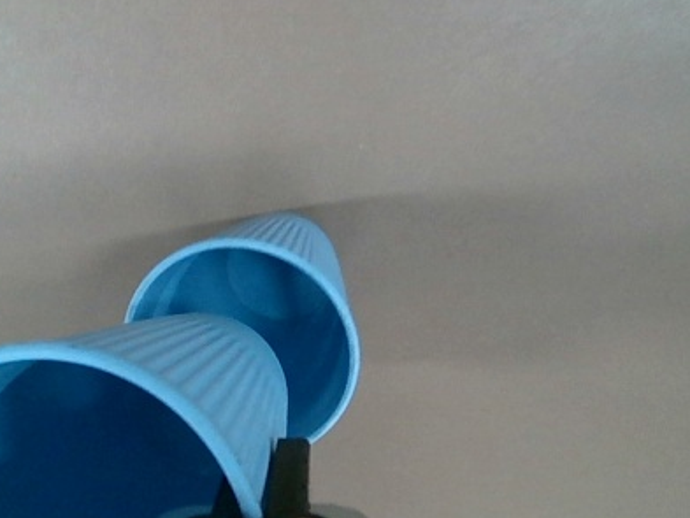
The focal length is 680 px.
Input: Pixel (281, 169) is further than pixel (299, 445) by how much?
Output: 16.4 cm
Input: Please tell me the depth of pixel (538, 14) as seen from the camera.
Output: 29.8 cm
Input: Hey, which is nearer the camera, pixel (158, 489) or pixel (273, 294)?
Output: pixel (158, 489)
Input: How far does pixel (645, 197) lie from the point of view of this shot?
Output: 31.9 cm
